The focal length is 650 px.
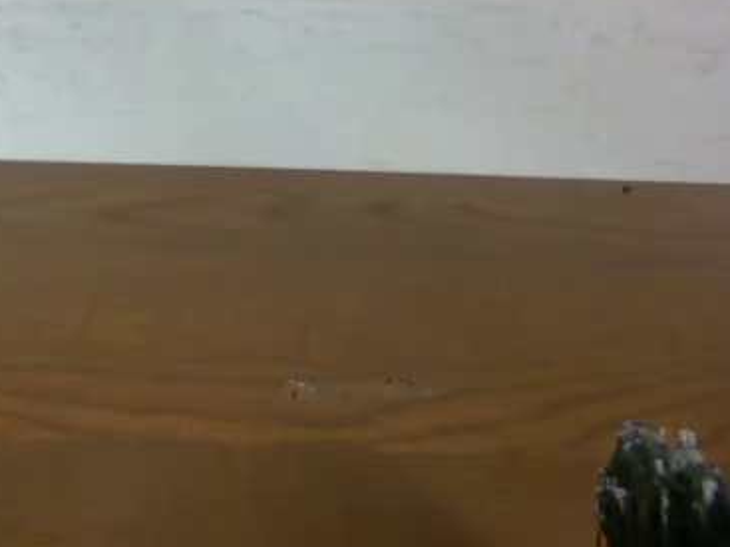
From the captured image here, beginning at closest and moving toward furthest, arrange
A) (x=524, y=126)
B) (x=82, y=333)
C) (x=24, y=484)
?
(x=24, y=484), (x=82, y=333), (x=524, y=126)

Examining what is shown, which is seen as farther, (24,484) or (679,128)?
(679,128)

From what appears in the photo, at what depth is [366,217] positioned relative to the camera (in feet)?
1.763

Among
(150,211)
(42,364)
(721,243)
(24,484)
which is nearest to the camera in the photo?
(24,484)

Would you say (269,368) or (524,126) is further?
(524,126)

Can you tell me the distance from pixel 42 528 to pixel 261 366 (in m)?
0.144

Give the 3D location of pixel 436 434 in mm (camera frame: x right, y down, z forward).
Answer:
(35, 82, 340)

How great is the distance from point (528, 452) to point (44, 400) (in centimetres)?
25.1

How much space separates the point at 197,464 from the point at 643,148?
0.518m

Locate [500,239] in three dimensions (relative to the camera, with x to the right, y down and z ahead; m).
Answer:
(0.103, -0.027, 0.530)

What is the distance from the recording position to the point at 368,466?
12.48 inches

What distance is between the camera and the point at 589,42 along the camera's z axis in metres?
0.583

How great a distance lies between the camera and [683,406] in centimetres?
38.4

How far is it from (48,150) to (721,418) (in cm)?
55.5

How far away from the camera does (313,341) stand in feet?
1.291

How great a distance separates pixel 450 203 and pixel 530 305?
15.1 centimetres

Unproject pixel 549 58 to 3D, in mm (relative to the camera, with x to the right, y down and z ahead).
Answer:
(157, -186, 585)

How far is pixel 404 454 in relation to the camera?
32.7 centimetres

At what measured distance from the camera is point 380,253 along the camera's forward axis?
19.38 inches

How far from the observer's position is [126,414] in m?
0.322

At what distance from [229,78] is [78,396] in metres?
0.332

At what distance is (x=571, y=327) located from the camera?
1.437 feet

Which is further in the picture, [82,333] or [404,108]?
[404,108]
